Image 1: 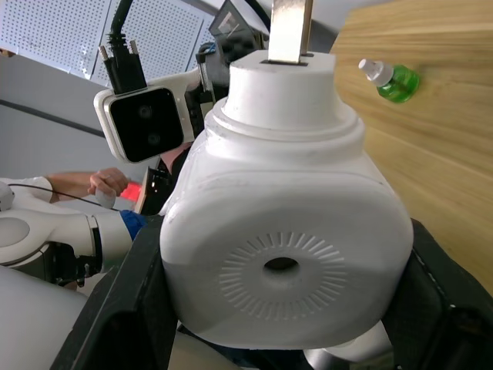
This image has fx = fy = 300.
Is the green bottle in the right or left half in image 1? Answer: right
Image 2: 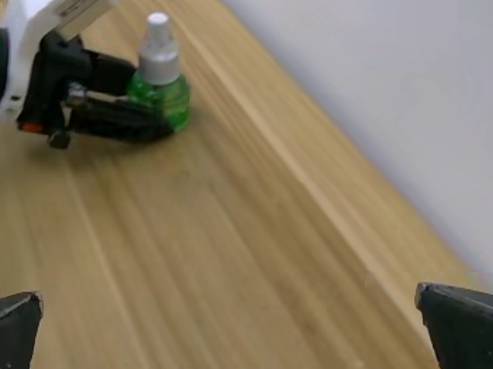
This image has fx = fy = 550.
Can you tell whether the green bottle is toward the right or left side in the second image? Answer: left
